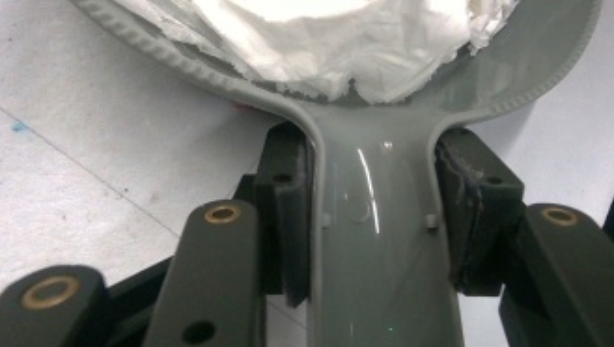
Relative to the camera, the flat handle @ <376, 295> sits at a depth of 77 mm.
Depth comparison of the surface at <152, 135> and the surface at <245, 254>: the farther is the surface at <152, 135>.
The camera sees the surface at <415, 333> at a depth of 73 mm.
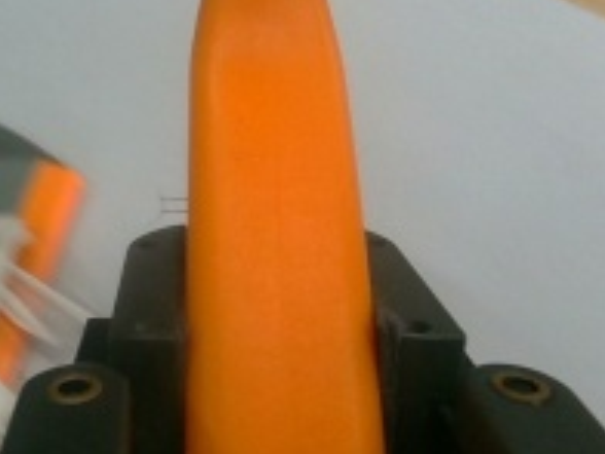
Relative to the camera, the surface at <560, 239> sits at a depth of 258 mm.
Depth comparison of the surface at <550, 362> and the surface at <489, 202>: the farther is the surface at <489, 202>.
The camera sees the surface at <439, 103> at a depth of 298 mm.
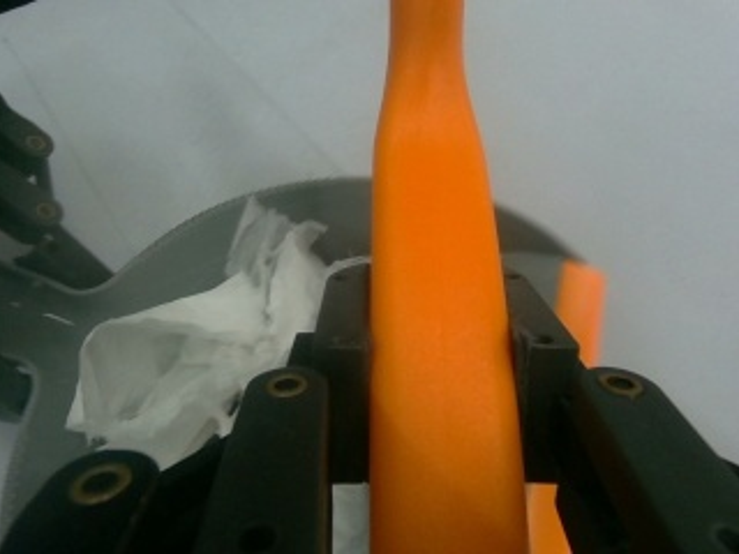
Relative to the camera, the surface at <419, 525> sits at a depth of 69 mm.
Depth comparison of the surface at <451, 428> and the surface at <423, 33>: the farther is the surface at <423, 33>.
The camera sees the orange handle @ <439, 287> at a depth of 86 mm.
